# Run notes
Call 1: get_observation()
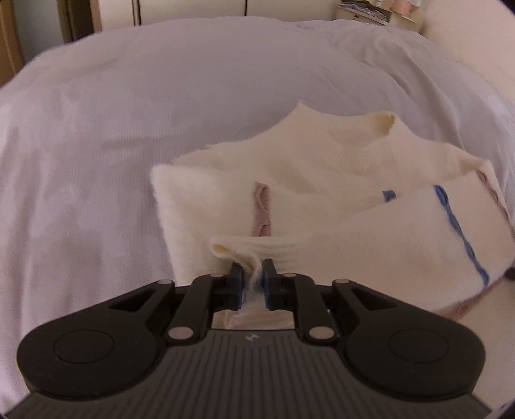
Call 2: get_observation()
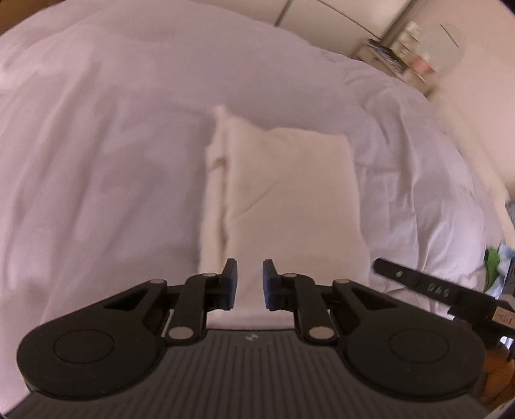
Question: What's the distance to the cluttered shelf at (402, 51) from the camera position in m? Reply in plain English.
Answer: Looking through the camera, the cluttered shelf at (402, 51) is about 1.210 meters away.

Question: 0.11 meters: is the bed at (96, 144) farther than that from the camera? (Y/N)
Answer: Y.

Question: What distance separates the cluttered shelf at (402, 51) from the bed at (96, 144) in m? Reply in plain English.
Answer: In the real scene, the cluttered shelf at (402, 51) and the bed at (96, 144) are separated by 1.898 meters, point to point.

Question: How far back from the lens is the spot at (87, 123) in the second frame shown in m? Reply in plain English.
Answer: The range from the camera to the spot at (87, 123) in the second frame shown is 0.237 meters.

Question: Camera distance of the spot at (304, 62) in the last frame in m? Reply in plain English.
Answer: From where the picture was taken, the spot at (304, 62) in the last frame is about 0.630 meters away.

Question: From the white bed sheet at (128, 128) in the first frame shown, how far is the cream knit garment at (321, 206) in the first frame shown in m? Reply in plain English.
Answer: The white bed sheet at (128, 128) in the first frame shown and the cream knit garment at (321, 206) in the first frame shown are 0.225 meters apart.

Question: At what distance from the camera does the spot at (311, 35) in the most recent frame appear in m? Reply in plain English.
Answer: Seen from the camera, the spot at (311, 35) in the most recent frame lies at a depth of 1.371 meters.

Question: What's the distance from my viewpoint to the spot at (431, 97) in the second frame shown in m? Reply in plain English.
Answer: In camera coordinates, the spot at (431, 97) in the second frame shown has a depth of 1.038 meters.

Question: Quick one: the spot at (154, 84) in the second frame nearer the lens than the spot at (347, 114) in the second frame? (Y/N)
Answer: Y.

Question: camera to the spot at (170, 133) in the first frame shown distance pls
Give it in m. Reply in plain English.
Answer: Relative to the camera, the spot at (170, 133) in the first frame shown sits at a depth of 0.244 meters.

